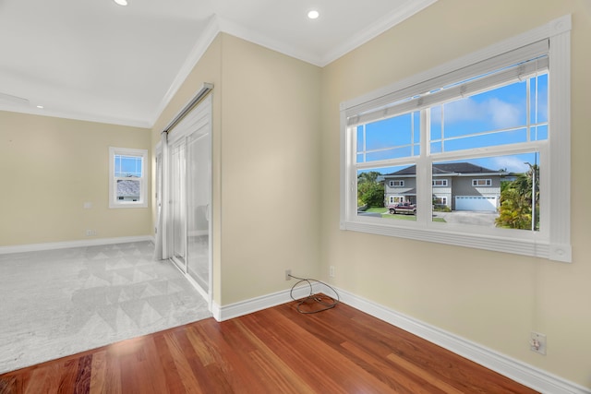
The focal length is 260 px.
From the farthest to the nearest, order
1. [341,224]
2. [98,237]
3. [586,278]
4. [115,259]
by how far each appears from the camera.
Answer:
[98,237]
[115,259]
[341,224]
[586,278]

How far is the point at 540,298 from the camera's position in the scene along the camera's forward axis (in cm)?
158

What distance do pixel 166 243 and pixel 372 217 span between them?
3618 millimetres

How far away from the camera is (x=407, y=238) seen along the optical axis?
2.27m

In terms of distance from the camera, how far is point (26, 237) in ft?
16.7

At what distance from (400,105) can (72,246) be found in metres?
6.66

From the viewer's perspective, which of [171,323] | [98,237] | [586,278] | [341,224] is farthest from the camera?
[98,237]

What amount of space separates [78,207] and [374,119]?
245 inches

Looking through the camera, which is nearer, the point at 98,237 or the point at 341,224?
the point at 341,224

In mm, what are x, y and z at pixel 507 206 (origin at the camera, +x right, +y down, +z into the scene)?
(1445, 63, 1789)

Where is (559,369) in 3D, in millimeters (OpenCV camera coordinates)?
(1518, 994, 1511)

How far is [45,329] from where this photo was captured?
7.32 ft

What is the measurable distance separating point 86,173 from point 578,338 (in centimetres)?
746

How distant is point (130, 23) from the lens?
8.29ft

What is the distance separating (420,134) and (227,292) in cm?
225

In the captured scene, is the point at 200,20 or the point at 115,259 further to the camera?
the point at 115,259

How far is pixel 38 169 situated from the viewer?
5.17m

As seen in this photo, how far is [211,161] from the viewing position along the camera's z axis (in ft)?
8.52

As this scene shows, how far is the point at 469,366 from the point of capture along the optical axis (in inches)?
70.2

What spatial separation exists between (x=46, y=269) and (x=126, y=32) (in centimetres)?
362

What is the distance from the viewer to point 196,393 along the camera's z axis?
156cm

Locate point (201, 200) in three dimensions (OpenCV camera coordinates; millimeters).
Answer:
(-1150, 45, 3219)

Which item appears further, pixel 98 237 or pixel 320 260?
pixel 98 237
